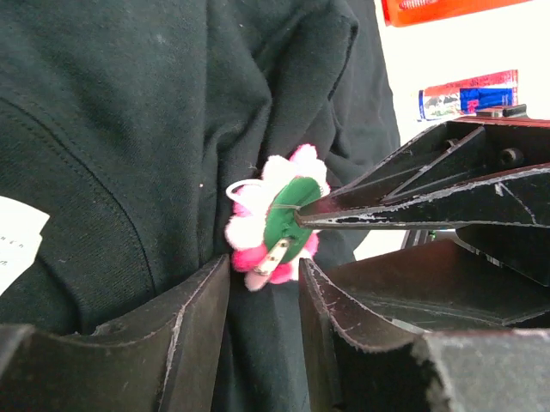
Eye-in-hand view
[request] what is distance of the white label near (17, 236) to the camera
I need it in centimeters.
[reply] The depth is 8.9 cm.
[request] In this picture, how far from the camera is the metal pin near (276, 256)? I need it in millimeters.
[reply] Looks like 148 mm.
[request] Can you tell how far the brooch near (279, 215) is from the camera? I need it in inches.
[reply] The brooch near (279, 215) sits about 5.8 in away.
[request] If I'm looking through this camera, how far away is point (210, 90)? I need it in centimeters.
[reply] Looks like 13.1 cm.
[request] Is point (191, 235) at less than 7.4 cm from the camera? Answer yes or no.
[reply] no
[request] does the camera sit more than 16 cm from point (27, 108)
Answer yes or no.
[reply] no
